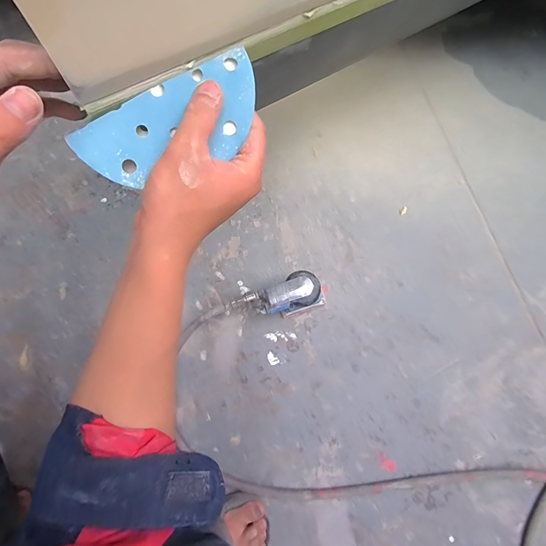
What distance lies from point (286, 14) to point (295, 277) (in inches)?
16.79

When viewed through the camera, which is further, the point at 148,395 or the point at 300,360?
the point at 300,360

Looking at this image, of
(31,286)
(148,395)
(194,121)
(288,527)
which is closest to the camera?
(194,121)

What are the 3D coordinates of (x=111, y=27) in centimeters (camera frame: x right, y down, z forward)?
(-10.1, -15.3, 20.5)

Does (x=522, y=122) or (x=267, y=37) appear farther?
(x=522, y=122)

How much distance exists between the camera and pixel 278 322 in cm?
69.2

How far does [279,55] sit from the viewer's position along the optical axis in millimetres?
304

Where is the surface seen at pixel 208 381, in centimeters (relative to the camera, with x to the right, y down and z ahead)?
(-12.6, 21.2, 66.3)

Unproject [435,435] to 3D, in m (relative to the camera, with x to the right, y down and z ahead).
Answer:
(0.307, 0.308, 0.656)

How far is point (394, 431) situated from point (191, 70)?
0.668 metres

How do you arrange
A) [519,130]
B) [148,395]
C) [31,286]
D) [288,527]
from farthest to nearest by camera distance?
1. [519,130]
2. [31,286]
3. [288,527]
4. [148,395]

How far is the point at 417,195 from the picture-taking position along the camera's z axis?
76.4 centimetres

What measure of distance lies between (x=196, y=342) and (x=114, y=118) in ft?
1.678

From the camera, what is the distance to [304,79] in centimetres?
39.1

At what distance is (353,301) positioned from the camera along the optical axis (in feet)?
2.336

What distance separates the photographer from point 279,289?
623 mm

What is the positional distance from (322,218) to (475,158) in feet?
1.285

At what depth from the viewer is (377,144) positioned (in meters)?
0.794

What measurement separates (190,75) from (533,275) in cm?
80.3

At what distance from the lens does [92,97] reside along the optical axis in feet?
0.744

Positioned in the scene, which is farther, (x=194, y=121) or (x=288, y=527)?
(x=288, y=527)

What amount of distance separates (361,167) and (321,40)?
0.494 metres

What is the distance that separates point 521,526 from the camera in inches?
24.42
